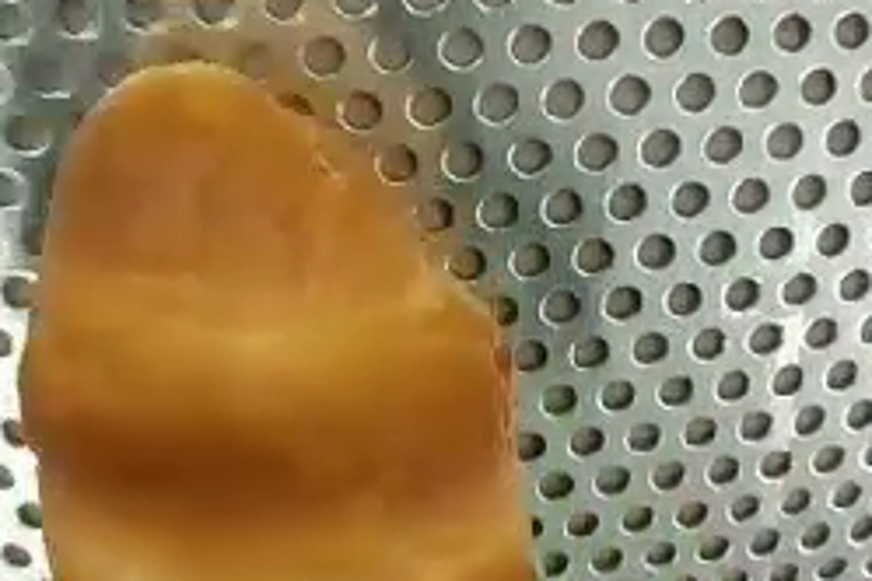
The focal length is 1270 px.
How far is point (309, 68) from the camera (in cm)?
14.7
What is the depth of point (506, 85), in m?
0.148
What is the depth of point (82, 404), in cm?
10.6
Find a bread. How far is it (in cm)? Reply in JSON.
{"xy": [267, 397], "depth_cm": 10.3}
